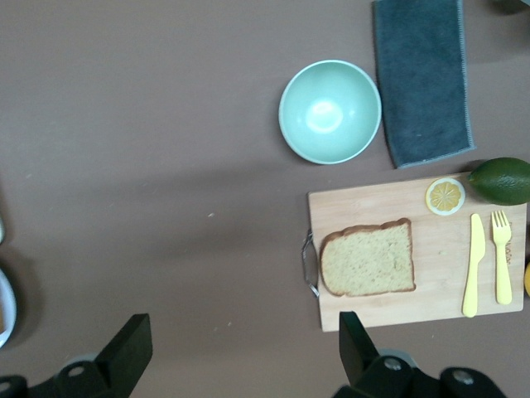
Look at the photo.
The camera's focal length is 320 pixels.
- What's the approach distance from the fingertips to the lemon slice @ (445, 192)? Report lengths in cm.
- 32.1 cm ahead.
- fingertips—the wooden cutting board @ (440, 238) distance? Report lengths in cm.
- 44.0 cm away.
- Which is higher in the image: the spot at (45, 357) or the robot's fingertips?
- The robot's fingertips are higher in the image.
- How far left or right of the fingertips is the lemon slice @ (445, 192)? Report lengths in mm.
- Best guess: 285 mm right.
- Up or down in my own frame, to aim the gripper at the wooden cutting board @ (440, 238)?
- It's down.
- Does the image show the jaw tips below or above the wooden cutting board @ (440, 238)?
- In the image, the jaw tips are below the wooden cutting board @ (440, 238).
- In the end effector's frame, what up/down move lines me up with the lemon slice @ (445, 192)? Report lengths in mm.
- It's 34 mm up in the gripper's frame.
